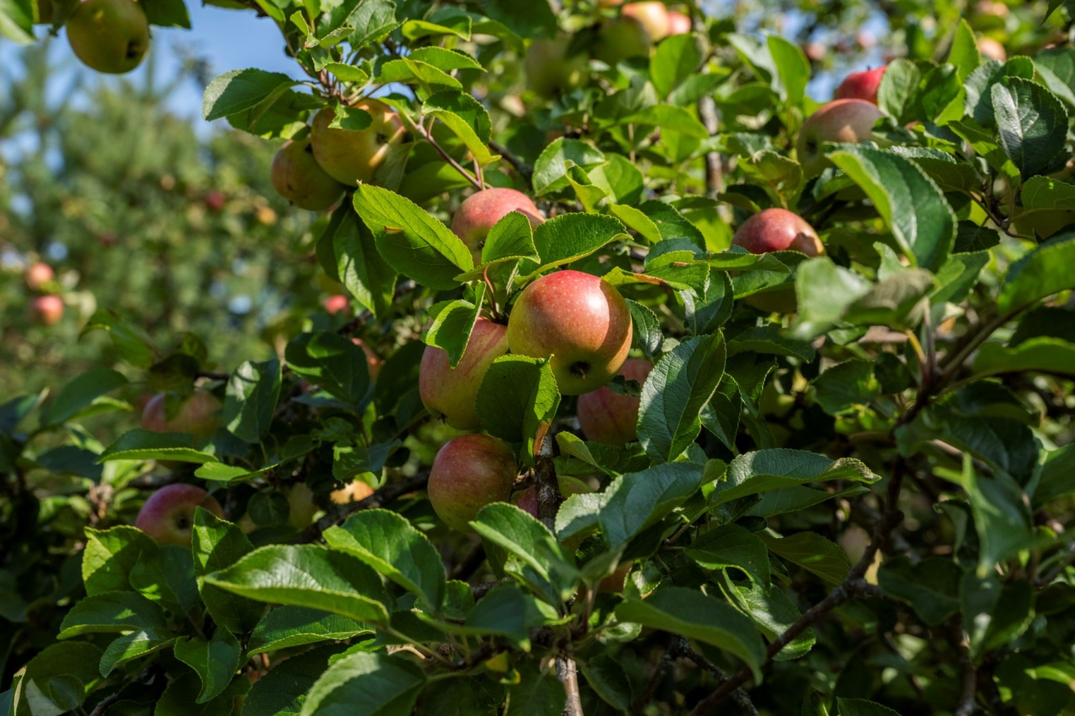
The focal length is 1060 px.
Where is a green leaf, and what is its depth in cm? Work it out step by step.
Location: (306, 582)
Edge pixels: (207, 575), (388, 597)
Size in the image = √((388 - 207)² + (597 - 575)²) = 182 px
Real size ≈ 8.7 cm
Distance = focal length × real size / size in the image = 1060 × 8.7 / 182 = 50.7 cm
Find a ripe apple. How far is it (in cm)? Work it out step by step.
Location: (572, 328)
Edge pixels: (523, 289), (619, 368)
Size in the image = √((619 - 523)² + (368 - 289)²) = 124 px
Real size ≈ 7.2 cm
Distance = focal length × real size / size in the image = 1060 × 7.2 / 124 = 61.5 cm
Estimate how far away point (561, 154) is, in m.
0.772
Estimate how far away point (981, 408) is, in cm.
50.4
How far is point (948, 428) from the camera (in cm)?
49.0
